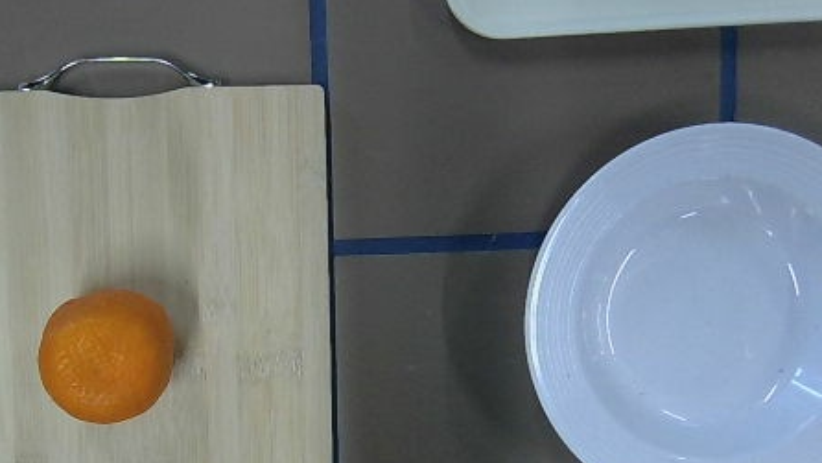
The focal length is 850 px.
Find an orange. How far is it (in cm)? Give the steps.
Location: (109, 342)
Edge pixels: (39, 356), (174, 356)
Size in the image = 174 − 39 = 135 px
Actual size ≈ 7.1 cm
Depth = focal length × actual size ÷ size in the image = 850 × 7.1 ÷ 135 = 44.7 cm
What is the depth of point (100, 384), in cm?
44.9
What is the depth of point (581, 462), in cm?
49.3
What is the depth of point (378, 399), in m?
0.524
